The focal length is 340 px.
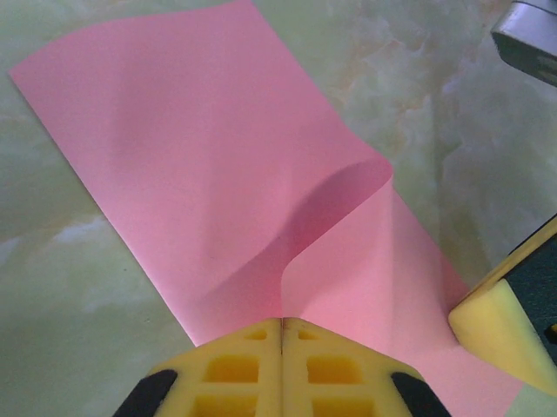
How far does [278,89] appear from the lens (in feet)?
0.463

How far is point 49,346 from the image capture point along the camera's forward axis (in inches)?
3.66

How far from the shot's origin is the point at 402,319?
12.7 cm

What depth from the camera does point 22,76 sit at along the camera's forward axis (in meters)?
0.112

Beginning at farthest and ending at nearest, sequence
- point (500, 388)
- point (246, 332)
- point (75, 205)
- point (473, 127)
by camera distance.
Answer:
point (473, 127), point (500, 388), point (75, 205), point (246, 332)

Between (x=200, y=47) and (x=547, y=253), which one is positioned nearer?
(x=547, y=253)

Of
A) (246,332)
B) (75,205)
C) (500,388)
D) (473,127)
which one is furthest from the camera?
(473,127)

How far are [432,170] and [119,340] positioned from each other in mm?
140

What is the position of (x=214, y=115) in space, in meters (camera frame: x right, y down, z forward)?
(-0.024, -0.035, 0.129)

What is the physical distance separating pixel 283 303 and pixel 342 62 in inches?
4.38

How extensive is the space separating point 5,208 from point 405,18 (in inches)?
7.70

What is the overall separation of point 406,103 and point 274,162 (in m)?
0.076

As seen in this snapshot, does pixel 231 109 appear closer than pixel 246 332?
No

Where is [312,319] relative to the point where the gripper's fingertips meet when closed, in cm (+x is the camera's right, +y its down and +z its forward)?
(1.1, 0.8, 2.1)

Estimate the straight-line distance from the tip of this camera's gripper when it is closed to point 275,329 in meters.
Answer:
0.013

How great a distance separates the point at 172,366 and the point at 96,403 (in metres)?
0.045

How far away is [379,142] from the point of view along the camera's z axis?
5.87 inches

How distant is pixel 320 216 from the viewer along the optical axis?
12.9 centimetres

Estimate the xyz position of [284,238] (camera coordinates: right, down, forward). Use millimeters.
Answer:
(2, 11, 122)

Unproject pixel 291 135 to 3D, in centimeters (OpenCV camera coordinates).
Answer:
(0.5, -2.9, 13.6)

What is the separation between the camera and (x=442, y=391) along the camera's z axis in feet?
0.404

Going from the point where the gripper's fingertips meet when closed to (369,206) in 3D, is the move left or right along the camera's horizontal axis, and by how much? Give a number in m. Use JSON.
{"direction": "right", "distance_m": 0.035}

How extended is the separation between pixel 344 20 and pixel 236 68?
0.066m

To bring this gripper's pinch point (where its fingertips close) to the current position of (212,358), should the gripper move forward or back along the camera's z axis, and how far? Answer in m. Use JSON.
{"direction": "back", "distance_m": 0.025}

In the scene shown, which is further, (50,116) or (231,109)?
(231,109)

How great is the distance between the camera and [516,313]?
0.322ft

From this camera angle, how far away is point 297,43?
0.498 feet
